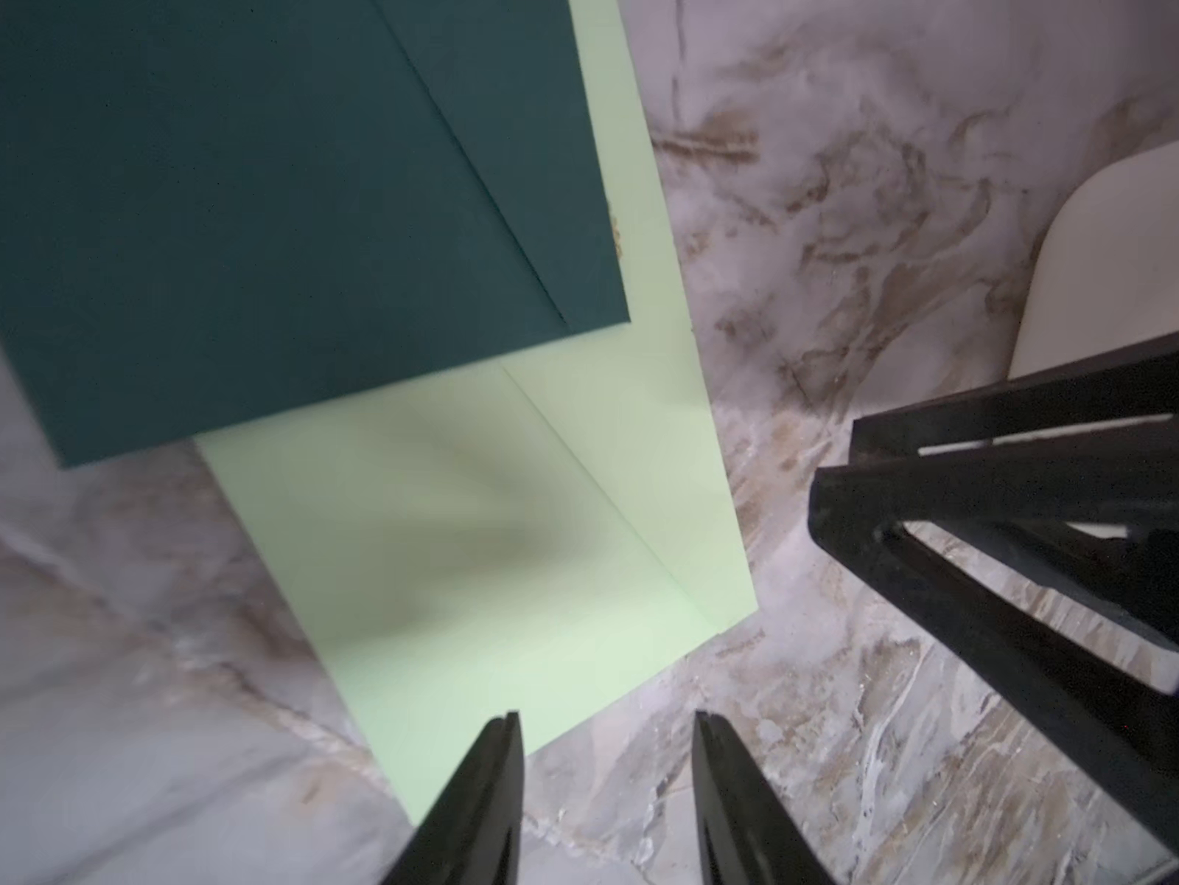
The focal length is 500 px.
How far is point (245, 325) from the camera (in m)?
0.092
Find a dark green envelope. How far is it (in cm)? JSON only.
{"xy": [262, 207], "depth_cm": 8.9}
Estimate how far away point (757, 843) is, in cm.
6.3
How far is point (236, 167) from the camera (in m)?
0.087
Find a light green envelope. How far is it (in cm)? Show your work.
Pixel: (488, 518)
Opposite edges: (256, 545), (684, 301)
Apparent size = √((684 − 256)² + (545 − 301)²) = 493 px
True size ≈ 11.0 cm
Distance from the camera = focal length × true size / apparent size = 500 × 11.0 / 493 = 11.2 cm
